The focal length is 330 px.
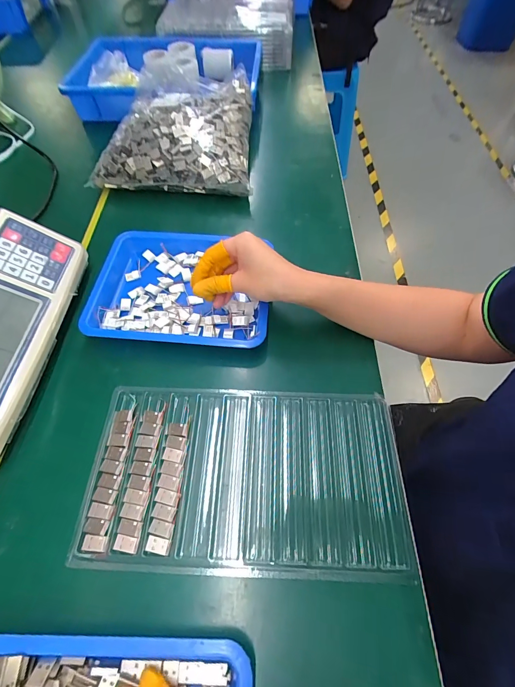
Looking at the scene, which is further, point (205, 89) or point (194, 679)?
point (205, 89)

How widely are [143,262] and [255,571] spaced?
385 mm

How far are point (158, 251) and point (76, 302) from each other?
0.129 metres

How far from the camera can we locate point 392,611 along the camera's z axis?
10.62 inches

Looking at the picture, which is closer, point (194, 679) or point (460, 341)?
point (194, 679)

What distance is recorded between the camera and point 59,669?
0.235m

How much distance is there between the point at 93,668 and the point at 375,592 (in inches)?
8.67

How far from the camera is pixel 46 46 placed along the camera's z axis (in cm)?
102.6

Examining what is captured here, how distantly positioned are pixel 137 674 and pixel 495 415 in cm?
33.5

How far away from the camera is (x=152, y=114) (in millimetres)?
510

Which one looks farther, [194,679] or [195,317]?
[195,317]

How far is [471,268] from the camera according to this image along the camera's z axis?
1.936 metres

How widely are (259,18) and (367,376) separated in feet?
2.609

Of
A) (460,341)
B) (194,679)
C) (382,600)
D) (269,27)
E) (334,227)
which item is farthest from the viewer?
(269,27)

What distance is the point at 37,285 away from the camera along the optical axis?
14.99 inches

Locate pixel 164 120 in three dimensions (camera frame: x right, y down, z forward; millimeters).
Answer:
(-139, -334, 499)

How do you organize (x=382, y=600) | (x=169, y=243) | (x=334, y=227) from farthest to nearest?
(x=334, y=227) → (x=169, y=243) → (x=382, y=600)

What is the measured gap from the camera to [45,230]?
410 millimetres

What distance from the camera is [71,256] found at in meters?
0.421

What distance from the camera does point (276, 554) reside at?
28.2 cm

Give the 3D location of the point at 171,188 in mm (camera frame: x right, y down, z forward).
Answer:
(-137, -245, 529)

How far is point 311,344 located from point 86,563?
0.998ft

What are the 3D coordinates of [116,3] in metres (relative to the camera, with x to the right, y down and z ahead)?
(-0.464, -1.116, 1.093)
